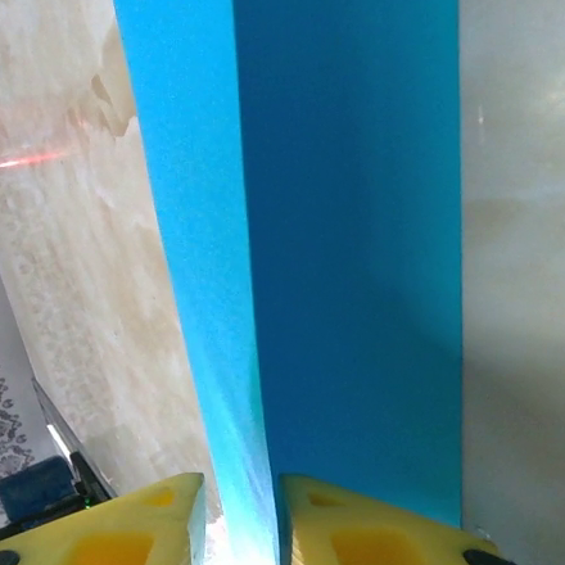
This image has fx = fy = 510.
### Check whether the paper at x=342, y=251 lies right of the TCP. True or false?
true

